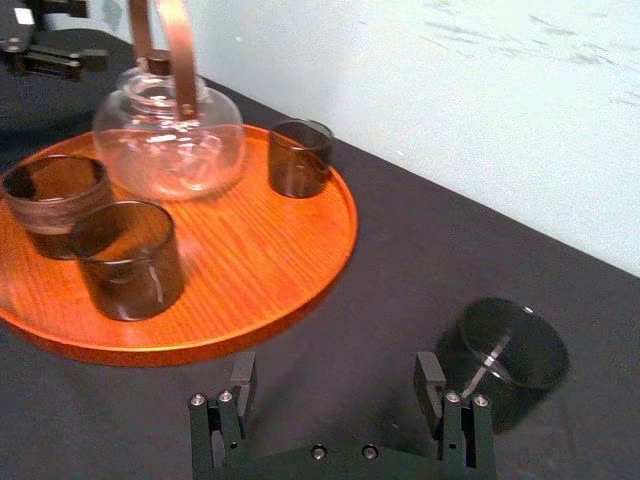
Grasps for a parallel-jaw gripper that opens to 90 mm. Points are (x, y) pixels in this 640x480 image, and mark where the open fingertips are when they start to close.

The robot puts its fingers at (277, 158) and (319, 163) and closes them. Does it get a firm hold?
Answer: No

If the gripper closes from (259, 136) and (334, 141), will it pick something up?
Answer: No

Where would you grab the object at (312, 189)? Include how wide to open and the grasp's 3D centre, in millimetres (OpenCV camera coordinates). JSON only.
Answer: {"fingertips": [[257, 154], [340, 162]], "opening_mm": 87, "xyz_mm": [-25, -91, 412]}

